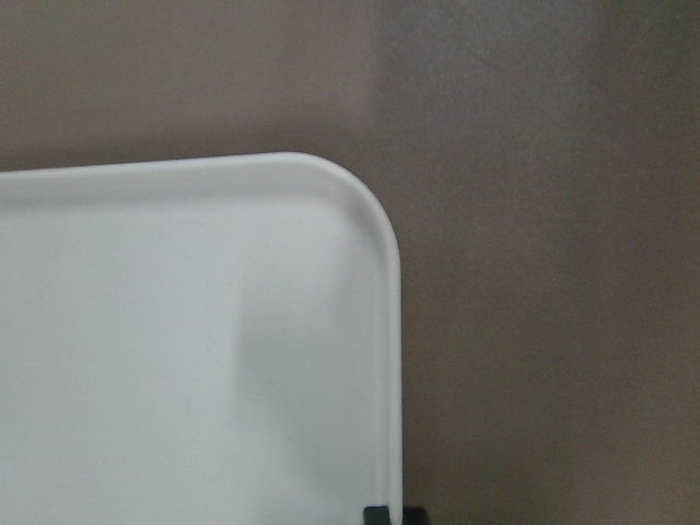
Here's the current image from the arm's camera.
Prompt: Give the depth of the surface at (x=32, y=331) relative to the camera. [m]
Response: about 0.198 m

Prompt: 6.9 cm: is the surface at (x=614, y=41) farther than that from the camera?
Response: yes

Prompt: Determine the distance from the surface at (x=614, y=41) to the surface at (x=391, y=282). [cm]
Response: about 11.0 cm

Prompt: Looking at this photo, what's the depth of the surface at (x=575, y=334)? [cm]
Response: about 17.2 cm

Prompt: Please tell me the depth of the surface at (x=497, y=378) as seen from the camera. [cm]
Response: about 17.6 cm

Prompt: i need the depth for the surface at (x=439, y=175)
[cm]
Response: about 17.9 cm

